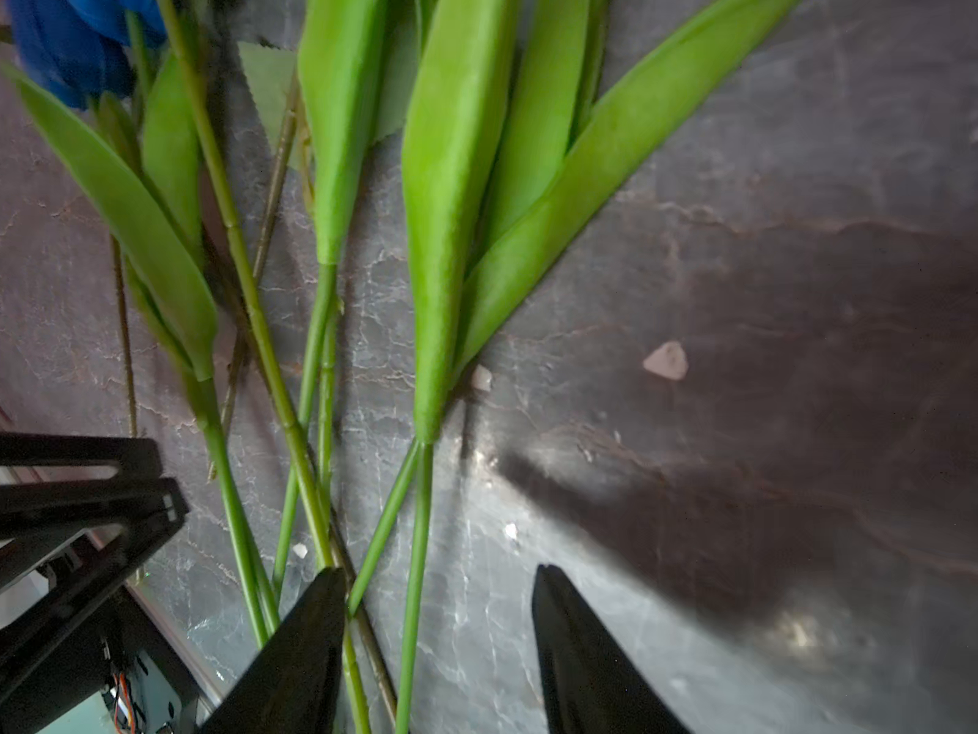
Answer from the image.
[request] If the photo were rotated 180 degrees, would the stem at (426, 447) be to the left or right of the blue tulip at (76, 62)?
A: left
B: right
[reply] A
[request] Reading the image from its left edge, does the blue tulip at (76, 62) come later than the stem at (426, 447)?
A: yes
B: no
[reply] B
